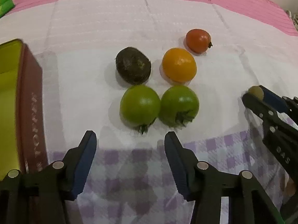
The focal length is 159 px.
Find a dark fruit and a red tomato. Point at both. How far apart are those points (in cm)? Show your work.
Dark fruit: pixel (133, 65), depth ≈ 14.9 cm
Red tomato: pixel (198, 40), depth ≈ 17.6 cm
Gap in the image plane ≈ 8.9 cm
Depth gap = 17.6 - 14.9 = 2.7 cm
Straight-line distance = √(gap in the image plane² + depth gap²) = √(8.9² + 2.7²) = 9.3 cm
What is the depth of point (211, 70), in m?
0.184
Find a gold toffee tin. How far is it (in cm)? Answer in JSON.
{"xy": [31, 98], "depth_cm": 12.7}
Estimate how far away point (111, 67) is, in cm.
17.6
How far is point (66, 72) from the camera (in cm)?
17.0
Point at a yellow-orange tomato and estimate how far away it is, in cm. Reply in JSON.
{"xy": [178, 65], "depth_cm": 15.1}
